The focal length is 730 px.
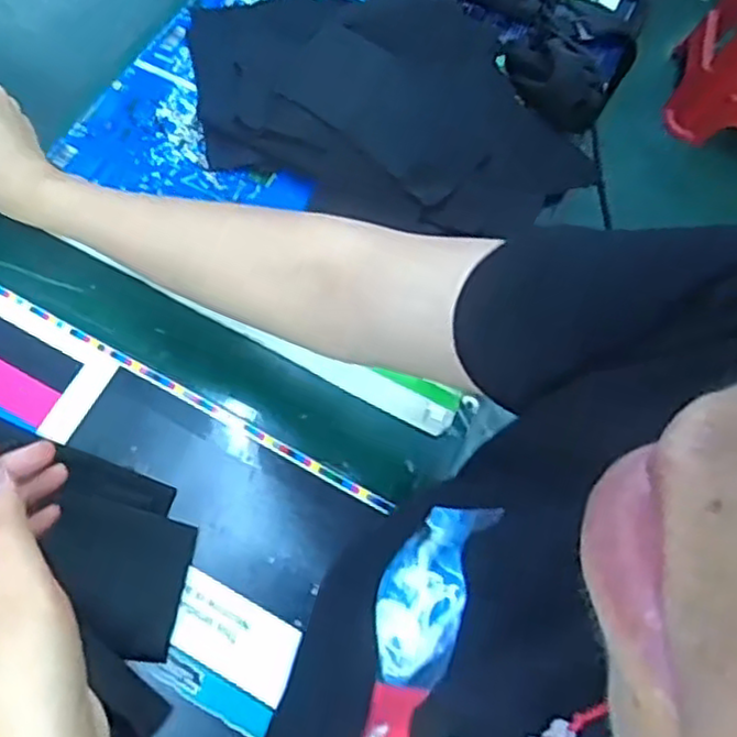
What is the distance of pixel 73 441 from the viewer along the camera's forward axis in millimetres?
440

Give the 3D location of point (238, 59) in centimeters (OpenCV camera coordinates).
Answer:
(-10.9, -26.2, 58.3)

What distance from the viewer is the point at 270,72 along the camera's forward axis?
56.6 centimetres

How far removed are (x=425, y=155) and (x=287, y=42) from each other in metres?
0.16

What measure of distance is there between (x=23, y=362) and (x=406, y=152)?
322mm

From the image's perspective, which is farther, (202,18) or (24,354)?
(202,18)

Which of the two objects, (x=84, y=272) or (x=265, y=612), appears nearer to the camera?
(x=265, y=612)

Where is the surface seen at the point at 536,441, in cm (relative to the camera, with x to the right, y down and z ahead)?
(5.8, 2.5, 29.1)

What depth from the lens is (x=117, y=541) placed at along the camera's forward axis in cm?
41.5

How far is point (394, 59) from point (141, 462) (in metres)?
0.37

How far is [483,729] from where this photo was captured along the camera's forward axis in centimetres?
22.6

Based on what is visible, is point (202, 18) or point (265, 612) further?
point (202, 18)

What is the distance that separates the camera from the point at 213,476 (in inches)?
18.19

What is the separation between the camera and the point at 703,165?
1.63 m

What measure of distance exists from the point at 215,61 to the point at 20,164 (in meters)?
0.23

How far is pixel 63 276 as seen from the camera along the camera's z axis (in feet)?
1.60

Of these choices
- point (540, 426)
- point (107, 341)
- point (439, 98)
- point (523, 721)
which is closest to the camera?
point (523, 721)

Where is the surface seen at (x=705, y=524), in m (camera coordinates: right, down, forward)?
(0.036, 0.016, 0.093)

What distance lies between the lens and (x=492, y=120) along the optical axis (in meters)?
0.59

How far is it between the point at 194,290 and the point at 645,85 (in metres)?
1.55

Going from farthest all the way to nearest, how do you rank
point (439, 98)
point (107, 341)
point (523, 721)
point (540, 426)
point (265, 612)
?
1. point (439, 98)
2. point (107, 341)
3. point (265, 612)
4. point (540, 426)
5. point (523, 721)

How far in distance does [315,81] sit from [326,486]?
311mm

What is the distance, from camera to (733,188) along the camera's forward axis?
1619 mm
